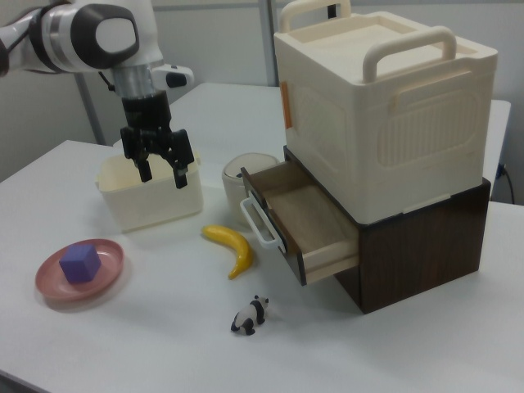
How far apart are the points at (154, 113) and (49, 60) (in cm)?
17.3
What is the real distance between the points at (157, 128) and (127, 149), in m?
0.10
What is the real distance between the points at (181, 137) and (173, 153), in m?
0.04
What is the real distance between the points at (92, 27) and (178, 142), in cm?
22.2
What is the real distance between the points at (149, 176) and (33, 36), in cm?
31.2
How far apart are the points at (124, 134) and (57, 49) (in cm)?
22.1
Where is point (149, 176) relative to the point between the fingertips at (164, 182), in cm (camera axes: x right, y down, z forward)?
-3.3, -1.3, 2.6
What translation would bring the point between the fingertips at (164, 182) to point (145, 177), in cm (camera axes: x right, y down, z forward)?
-3.9, -1.1, 1.9
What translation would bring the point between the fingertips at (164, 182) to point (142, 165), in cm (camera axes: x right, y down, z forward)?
-4.2, -3.2, 0.8
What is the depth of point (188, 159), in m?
0.85
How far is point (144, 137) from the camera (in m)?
0.86
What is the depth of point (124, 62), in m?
0.78
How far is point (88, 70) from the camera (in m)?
0.72
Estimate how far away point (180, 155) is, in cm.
83.0
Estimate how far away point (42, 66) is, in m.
0.75
